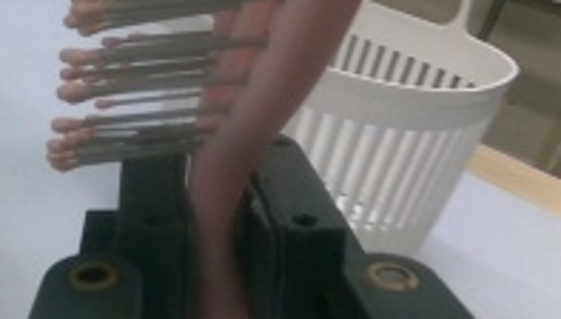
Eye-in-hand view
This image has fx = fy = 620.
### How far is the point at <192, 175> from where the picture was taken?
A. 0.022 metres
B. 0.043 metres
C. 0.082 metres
C

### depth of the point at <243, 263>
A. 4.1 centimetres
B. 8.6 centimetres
B

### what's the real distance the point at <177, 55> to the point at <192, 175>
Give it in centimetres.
1.7 centimetres

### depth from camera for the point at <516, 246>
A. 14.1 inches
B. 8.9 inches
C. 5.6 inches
A

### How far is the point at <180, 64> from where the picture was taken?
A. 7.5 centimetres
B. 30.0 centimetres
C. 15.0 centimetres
A

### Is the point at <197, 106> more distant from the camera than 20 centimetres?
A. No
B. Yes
A

